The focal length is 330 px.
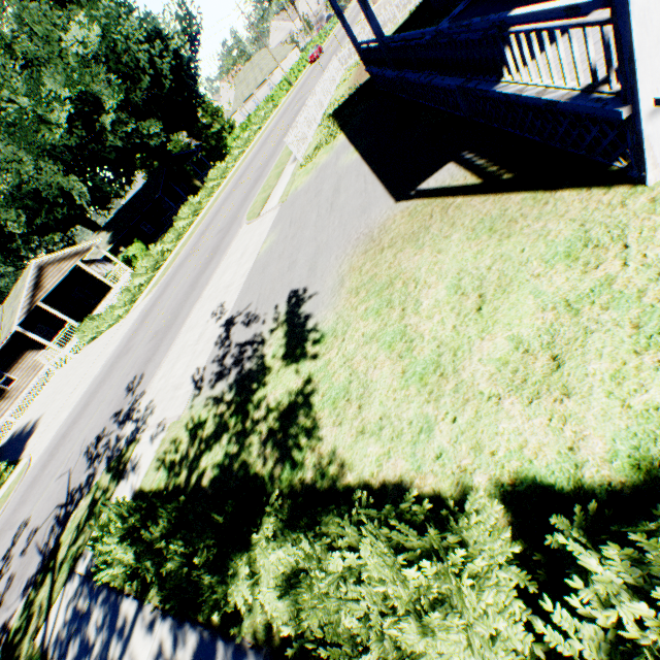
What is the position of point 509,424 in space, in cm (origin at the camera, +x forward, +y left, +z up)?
(341, -186, -98)

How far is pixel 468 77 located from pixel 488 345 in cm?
594

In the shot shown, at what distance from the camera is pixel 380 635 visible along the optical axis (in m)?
2.53

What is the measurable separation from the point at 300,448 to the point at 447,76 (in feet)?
28.4

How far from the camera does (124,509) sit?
5.82m

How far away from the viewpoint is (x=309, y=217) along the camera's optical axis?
36.6 ft

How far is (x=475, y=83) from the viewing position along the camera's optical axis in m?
6.39

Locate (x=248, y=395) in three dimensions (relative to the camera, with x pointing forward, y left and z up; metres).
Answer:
(6.99, 1.74, -1.39)

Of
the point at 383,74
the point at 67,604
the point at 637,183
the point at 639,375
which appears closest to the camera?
the point at 639,375

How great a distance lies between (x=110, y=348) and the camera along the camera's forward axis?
790 inches

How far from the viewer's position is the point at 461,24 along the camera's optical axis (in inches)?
225

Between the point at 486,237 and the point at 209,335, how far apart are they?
330 inches

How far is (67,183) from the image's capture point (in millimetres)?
30219

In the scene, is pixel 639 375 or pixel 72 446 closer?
pixel 639 375

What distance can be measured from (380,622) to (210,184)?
37817 mm

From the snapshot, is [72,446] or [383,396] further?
[72,446]

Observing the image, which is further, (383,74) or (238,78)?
(238,78)

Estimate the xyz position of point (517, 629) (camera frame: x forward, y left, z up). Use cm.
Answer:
(241, -136, -218)

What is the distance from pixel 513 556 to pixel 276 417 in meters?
4.04

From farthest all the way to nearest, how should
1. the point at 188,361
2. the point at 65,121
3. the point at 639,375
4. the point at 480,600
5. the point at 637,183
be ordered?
the point at 65,121
the point at 188,361
the point at 637,183
the point at 639,375
the point at 480,600

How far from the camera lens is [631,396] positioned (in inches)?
115

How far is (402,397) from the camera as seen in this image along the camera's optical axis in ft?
14.6

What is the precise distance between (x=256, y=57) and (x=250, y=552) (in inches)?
3791
